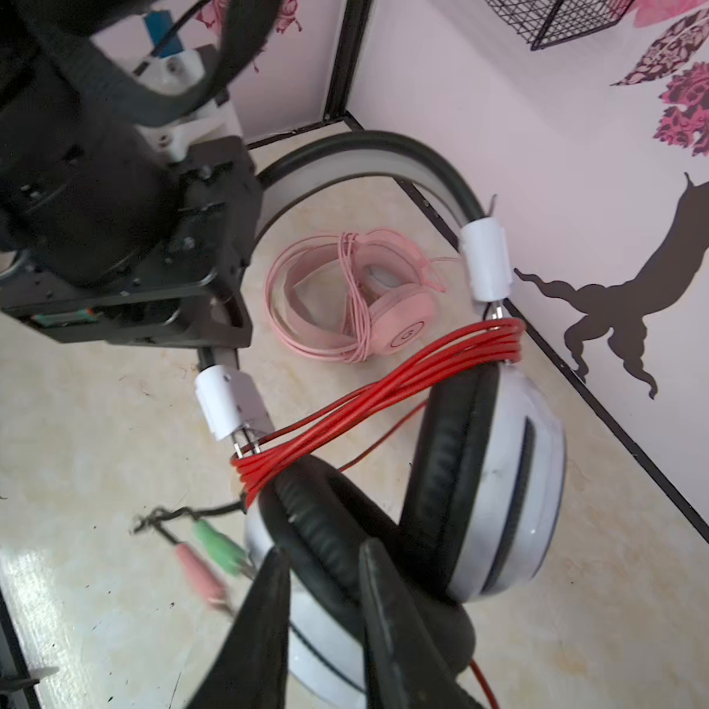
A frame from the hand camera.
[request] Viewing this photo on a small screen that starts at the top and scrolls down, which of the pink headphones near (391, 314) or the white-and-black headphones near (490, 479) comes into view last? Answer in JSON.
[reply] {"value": "the white-and-black headphones"}
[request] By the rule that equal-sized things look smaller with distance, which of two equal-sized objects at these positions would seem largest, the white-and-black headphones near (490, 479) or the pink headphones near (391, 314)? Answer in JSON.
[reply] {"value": "the white-and-black headphones"}
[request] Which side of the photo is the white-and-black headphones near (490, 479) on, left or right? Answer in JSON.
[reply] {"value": "right"}
